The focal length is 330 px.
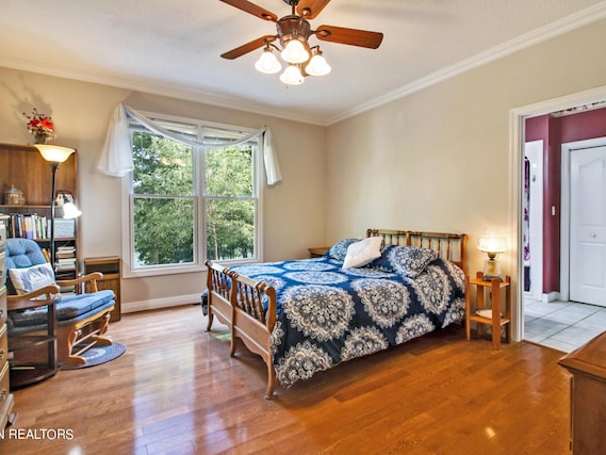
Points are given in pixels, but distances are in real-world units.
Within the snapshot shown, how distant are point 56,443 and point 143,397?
497 mm

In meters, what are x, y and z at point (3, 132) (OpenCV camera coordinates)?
(-3.07, -0.98, 3.54)

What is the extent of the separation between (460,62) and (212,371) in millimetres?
3753

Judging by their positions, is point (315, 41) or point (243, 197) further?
point (243, 197)

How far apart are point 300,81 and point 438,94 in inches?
76.9

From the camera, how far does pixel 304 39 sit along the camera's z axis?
2.14m

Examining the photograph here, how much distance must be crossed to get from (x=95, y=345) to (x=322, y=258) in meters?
2.55

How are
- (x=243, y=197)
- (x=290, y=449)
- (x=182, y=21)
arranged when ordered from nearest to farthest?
(x=290, y=449), (x=182, y=21), (x=243, y=197)

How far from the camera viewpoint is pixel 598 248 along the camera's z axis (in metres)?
4.07

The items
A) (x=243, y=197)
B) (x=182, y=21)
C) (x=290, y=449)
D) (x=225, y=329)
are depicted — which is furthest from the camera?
(x=243, y=197)

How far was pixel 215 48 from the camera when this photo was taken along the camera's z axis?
10.4 ft

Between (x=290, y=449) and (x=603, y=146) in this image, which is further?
(x=603, y=146)

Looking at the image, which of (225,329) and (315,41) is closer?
(315,41)

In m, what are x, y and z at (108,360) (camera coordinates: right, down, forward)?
(-1.61, 1.10, 2.80)

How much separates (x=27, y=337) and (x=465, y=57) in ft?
15.0

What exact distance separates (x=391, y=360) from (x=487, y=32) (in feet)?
9.63

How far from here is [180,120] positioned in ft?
14.2

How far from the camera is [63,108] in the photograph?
12.4 ft

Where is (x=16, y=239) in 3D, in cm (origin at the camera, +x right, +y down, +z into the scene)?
(-255, 10, 306)

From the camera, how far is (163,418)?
2007 mm

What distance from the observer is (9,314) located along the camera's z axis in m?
2.55

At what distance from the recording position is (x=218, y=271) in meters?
3.20

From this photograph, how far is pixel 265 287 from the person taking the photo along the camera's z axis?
223 cm
